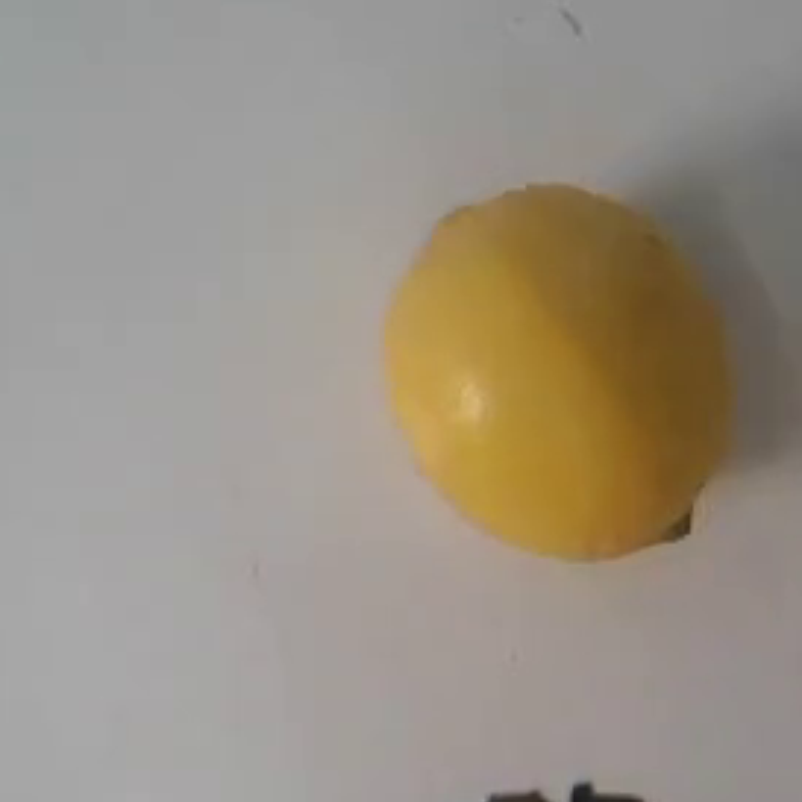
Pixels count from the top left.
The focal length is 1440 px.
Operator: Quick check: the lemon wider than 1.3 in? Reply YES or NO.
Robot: YES
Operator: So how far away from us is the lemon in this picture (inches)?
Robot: 8.9 in
